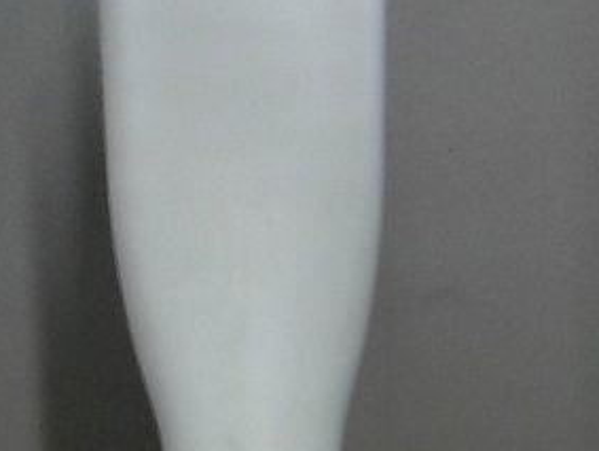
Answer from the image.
how far away is the spot at (327, 276) from the spot at (208, 62)
Report lengths in centimetres. Roughly is fine. Write numbers in words. four centimetres
Tell me the distance between the spot at (434, 202) and the spot at (98, 443). Report lengths in centimetres. Roughly is fine. Write numbers in words. twelve centimetres
Work out how far the spot at (111, 9) is from the camera's viewpoint. Report lengths in centimetres. Roughly is fine. Write numbers in words. sixteen centimetres
Which sits closer to the camera, the spot at (7, 267) or the spot at (327, 276), in this frame? the spot at (327, 276)
please estimate depth for the spot at (208, 62)
Report lengths in centimetres. Roughly is fine. Write numbers in words. sixteen centimetres
